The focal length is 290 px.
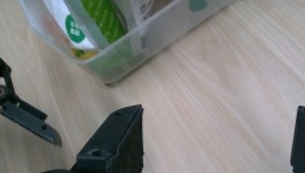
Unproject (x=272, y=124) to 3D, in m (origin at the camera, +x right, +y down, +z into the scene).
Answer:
(0.096, 0.031, 0.218)

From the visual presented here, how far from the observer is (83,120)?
29.8 centimetres

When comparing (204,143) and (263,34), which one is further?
(263,34)

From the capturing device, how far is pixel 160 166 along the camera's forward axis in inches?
9.34

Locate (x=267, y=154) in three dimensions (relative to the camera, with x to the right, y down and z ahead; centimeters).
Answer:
(8.8, 5.2, 20.7)

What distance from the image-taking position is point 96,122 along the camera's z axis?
0.291 metres

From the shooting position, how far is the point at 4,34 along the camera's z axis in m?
0.442

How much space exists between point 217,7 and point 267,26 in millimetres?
57

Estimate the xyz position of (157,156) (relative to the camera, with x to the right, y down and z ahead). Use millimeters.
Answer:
(4, 60, 244)

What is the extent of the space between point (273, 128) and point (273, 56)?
0.240 feet

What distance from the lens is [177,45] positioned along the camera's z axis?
305 mm

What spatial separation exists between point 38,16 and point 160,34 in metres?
0.117

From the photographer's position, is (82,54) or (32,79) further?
(32,79)

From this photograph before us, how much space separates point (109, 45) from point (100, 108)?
0.070 m

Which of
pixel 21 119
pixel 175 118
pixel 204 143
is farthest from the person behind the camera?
pixel 175 118

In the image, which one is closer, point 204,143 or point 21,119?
point 21,119

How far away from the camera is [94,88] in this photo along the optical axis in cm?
31.8

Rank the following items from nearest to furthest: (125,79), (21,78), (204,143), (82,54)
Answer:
(204,143), (82,54), (125,79), (21,78)

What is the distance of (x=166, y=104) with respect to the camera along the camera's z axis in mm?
269

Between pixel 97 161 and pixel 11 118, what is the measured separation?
0.141 meters

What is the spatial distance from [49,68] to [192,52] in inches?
7.09

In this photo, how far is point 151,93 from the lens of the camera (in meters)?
0.284

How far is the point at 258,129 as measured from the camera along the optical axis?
0.725 feet
